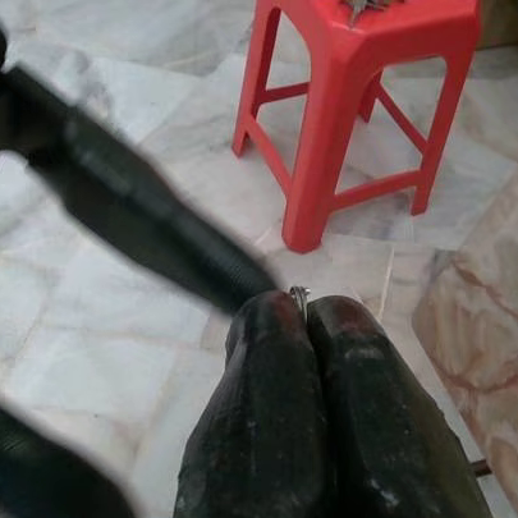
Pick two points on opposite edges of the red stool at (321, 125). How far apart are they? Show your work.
Physical span ≈ 42.0 cm
Edges: (237, 125), (449, 125)
Span in the image = 449 - 237 = 212 px
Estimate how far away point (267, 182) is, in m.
1.09
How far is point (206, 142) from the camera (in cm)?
113.6
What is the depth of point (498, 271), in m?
0.52
